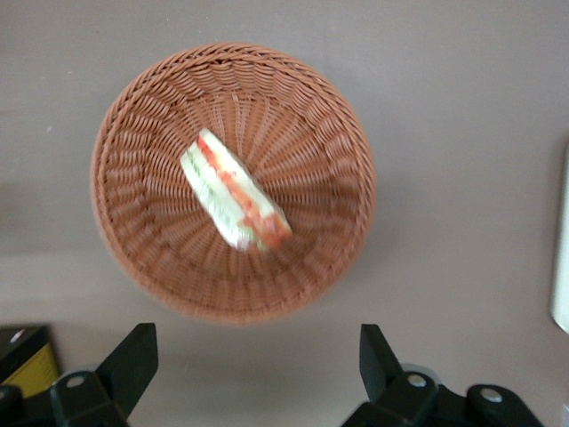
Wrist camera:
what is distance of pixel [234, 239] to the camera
28.9 cm
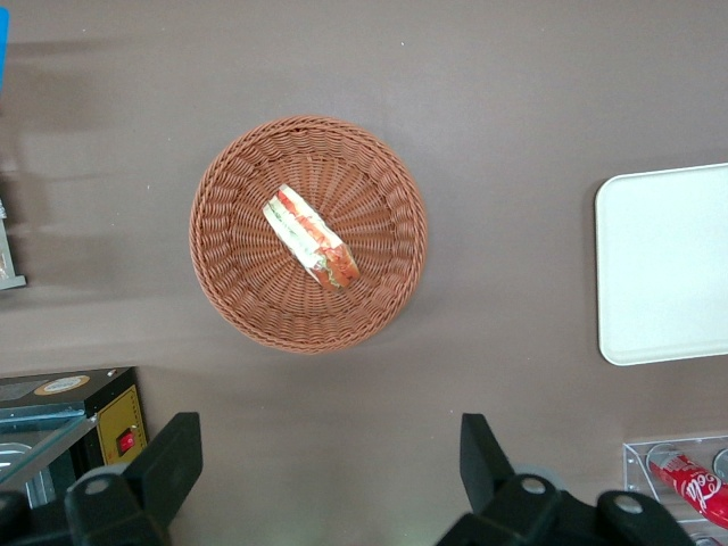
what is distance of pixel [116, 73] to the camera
56.8 cm
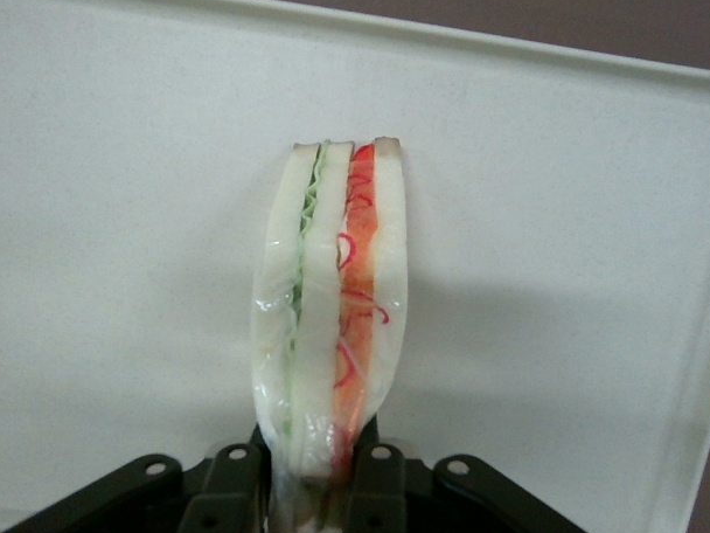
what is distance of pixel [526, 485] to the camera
22.7 cm
